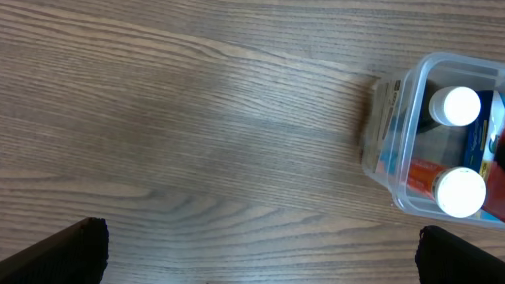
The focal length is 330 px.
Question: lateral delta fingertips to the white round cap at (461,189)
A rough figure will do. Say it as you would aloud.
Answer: one hundred thirty-five millimetres to the right

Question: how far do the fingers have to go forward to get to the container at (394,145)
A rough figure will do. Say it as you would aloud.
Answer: one hundred fifty-nine millimetres

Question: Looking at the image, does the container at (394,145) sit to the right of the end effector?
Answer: yes

